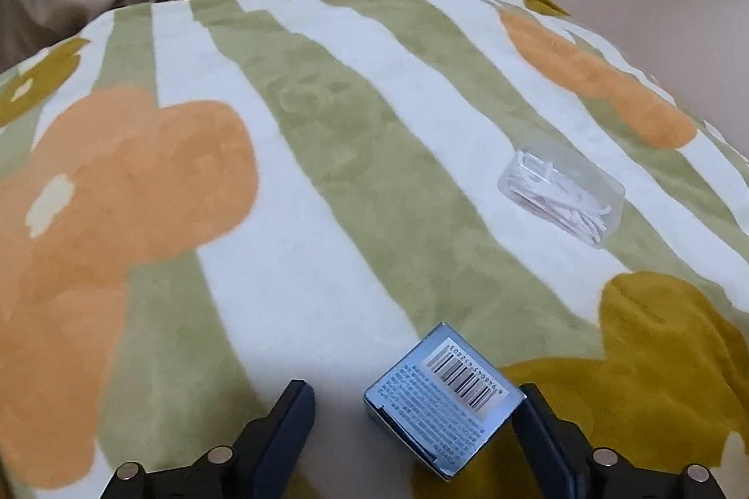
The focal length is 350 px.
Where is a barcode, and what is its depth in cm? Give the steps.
Location: (464, 376)
Edge pixels: (437, 350), (489, 401)
Apparent size = sqrt((489 - 437)^2 + (401 - 350)^2) = 73 px
Physical size ≈ 2.3 cm
Distance from the camera = focal length * physical size / apparent size = 350 * 2.3 / 73 = 11.0 cm
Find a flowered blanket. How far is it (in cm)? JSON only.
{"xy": [324, 270], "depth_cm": 14.0}
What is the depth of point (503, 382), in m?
0.102
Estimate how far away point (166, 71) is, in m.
0.193
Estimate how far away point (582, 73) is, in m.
0.274
